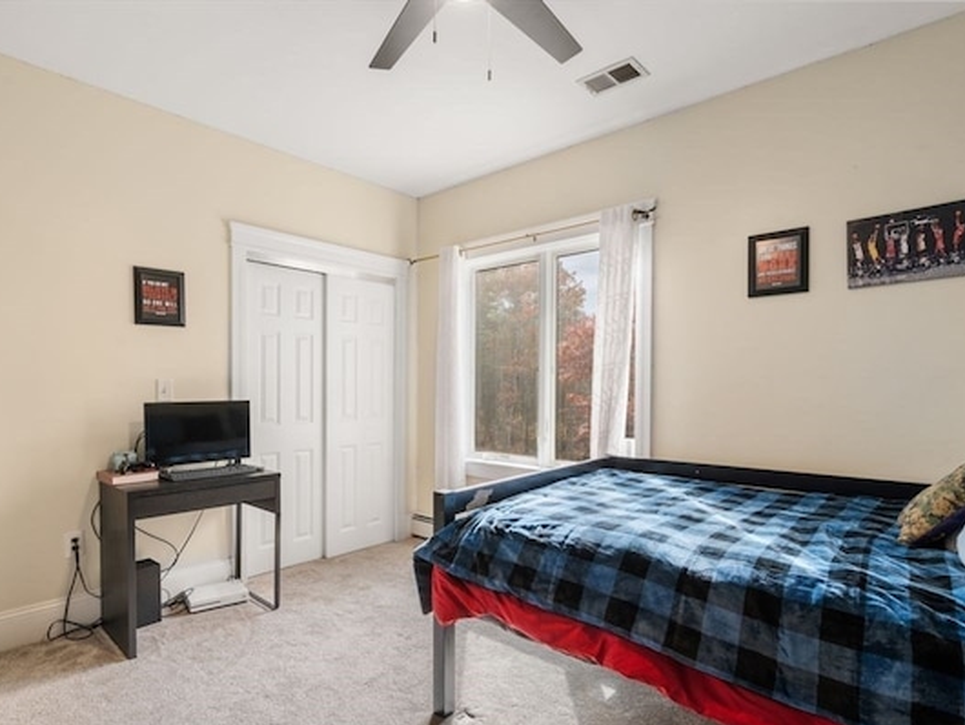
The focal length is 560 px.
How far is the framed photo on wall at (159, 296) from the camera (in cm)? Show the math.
Endpoints: (159, 268), (159, 326)
Physical size ~ 31.0 cm
Apparent size = 326 - 268 = 58 px
Distance = focal length * physical size / apparent size = 560 * 31.0 / 58 = 299.3 cm
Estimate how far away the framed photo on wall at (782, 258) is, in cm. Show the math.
Endpoints: (778, 231), (778, 295)
Physical size ~ 30.5 cm
Apparent size = 295 - 231 = 64 px
Distance = focal length * physical size / apparent size = 560 * 30.5 / 64 = 266.9 cm
